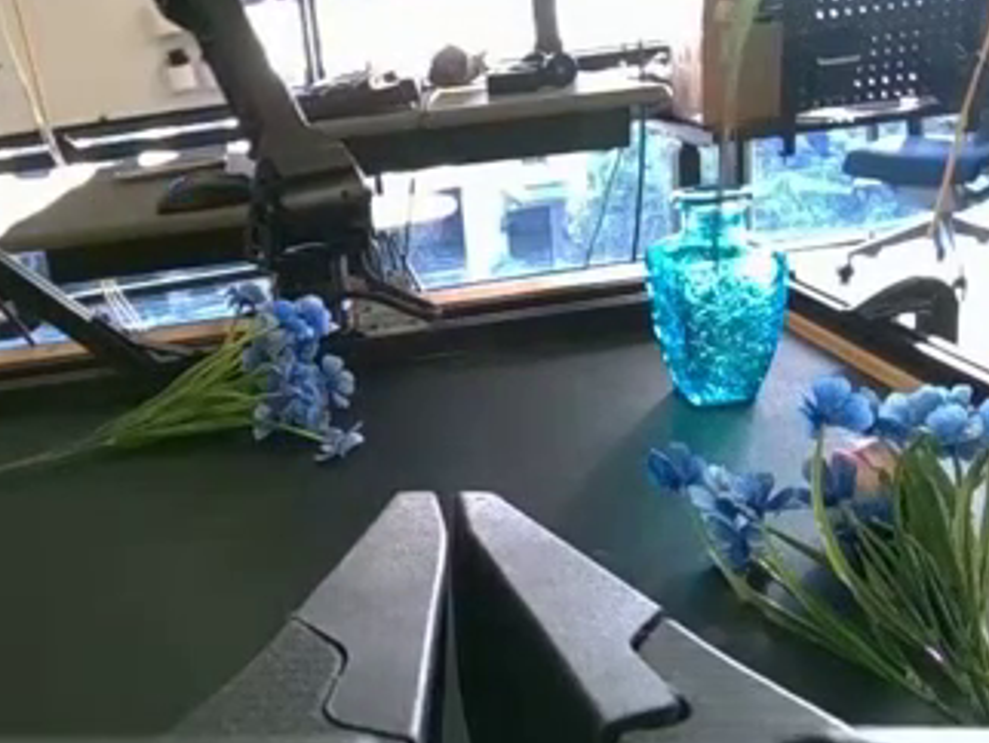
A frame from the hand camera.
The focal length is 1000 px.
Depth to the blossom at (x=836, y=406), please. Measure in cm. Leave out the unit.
44

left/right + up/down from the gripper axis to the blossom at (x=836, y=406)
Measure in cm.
20 to the right, then 12 down

